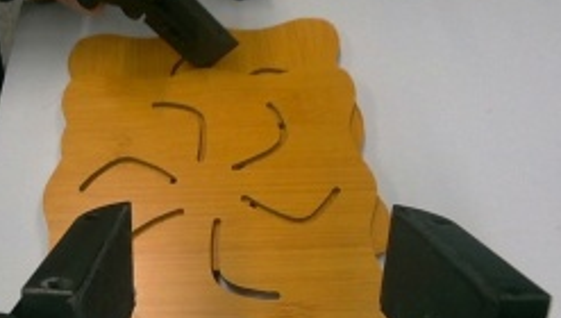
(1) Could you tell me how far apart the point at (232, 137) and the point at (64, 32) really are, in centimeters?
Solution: Close to 12.6 centimeters.
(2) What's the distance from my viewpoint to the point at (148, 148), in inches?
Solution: Close to 8.5 inches.
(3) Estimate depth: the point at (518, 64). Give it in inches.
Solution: The camera is 11.0 inches from the point at (518, 64).
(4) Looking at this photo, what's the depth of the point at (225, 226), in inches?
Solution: It's roughly 7.8 inches from the lens.
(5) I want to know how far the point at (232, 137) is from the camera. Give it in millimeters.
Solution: It's about 224 millimeters away.
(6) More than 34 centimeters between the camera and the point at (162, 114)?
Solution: No.
